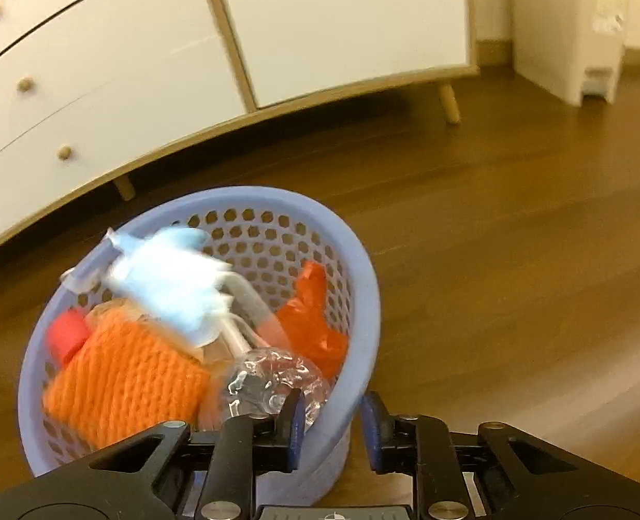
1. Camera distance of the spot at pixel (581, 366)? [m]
Approx. 0.317 metres
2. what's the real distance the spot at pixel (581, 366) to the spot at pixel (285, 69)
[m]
Approx. 0.549 metres
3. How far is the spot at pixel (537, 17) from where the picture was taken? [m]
Approx. 0.654 metres
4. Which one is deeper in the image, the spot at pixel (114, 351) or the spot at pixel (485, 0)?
The spot at pixel (485, 0)
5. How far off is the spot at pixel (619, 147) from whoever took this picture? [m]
Approx. 0.570 metres
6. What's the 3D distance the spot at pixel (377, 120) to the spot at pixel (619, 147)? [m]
Approx. 0.485 metres
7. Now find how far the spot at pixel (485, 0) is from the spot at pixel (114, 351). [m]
Approx. 1.003 metres
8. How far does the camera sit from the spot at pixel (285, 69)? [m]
Approx. 0.546 metres
